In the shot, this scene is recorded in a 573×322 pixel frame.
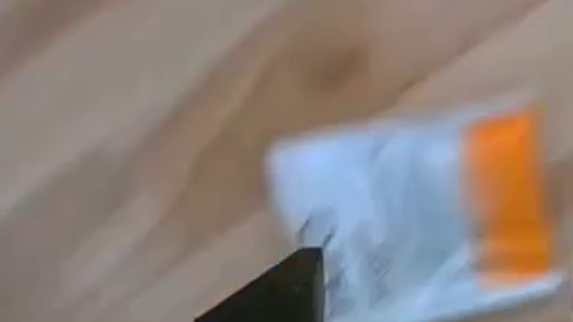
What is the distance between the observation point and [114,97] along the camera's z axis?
0.185 m

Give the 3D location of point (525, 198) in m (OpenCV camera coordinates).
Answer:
(0.076, 0.012, 0.183)

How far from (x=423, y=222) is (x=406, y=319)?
0.115 feet

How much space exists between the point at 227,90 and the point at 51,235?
0.070 m

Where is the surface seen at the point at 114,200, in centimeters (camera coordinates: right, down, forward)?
(-5.0, 1.2, 19.3)

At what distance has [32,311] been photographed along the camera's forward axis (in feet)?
0.670

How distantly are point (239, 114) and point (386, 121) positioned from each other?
4.4 cm

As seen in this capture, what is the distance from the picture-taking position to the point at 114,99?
185 mm

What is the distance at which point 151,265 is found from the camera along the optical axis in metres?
0.198

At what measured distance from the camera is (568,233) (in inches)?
7.39

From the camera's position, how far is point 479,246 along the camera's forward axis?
18.8 cm

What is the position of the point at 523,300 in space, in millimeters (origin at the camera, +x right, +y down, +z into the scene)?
(81, 48, 195)

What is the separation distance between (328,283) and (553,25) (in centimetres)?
10.6

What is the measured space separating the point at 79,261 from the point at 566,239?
0.156 metres

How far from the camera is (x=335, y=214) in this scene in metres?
0.187

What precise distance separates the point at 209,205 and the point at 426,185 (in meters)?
0.067

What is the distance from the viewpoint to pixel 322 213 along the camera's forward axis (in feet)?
0.613

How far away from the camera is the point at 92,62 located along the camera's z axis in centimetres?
18.3
